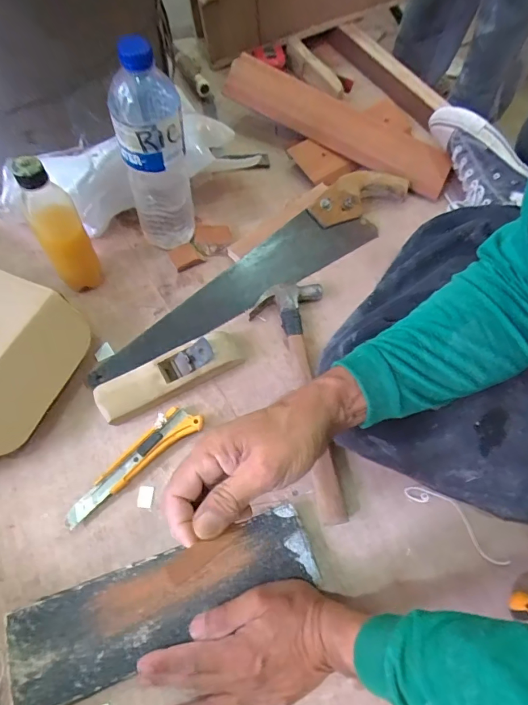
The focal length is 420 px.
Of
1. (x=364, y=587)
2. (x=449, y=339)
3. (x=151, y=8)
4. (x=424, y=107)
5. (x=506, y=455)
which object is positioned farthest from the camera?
(x=424, y=107)

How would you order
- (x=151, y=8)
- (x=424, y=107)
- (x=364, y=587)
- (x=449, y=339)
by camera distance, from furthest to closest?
1. (x=424, y=107)
2. (x=151, y=8)
3. (x=364, y=587)
4. (x=449, y=339)

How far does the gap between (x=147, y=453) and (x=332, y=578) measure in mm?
242

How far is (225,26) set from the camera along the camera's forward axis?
0.738 m

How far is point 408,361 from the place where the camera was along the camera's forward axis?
357mm

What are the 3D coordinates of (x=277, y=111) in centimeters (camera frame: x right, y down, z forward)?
(2.2, -39.1, 67.6)

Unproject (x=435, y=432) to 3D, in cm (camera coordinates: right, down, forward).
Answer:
(16.6, 7.7, 40.1)

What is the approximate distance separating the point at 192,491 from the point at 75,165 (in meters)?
0.442

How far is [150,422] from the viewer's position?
1.647 ft

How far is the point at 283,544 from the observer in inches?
17.26

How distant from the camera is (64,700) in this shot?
369mm

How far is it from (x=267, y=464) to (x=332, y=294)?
35.0cm

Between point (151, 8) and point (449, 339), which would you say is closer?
point (449, 339)

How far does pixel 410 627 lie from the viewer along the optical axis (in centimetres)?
31.2

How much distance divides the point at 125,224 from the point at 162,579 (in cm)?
48.0

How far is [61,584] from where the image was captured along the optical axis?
418 millimetres

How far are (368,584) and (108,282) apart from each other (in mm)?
492

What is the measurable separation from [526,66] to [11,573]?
52.96 inches

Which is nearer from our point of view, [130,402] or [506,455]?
[506,455]

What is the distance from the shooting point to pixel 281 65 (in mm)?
774

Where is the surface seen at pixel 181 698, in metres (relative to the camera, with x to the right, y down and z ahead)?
(-0.077, 0.323, 0.388)

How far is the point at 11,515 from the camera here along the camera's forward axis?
445 millimetres

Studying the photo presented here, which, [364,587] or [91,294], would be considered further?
[91,294]
